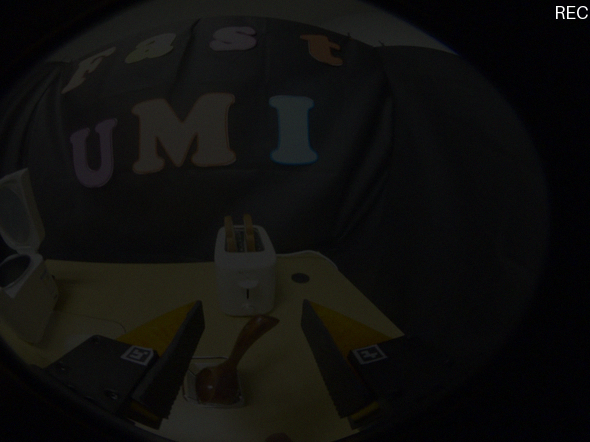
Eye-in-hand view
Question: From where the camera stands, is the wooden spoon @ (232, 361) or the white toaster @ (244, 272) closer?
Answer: the wooden spoon

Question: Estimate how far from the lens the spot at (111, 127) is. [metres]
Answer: about 0.395 meters

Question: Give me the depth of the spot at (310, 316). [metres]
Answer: about 0.121 meters

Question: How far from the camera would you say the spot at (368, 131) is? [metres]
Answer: about 0.694 meters

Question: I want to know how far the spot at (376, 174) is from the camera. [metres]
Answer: about 0.735 meters

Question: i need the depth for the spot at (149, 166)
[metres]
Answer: about 0.520 meters

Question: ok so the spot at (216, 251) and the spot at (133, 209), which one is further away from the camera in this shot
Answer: the spot at (133, 209)

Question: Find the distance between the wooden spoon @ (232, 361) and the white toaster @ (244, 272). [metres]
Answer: about 0.191 meters

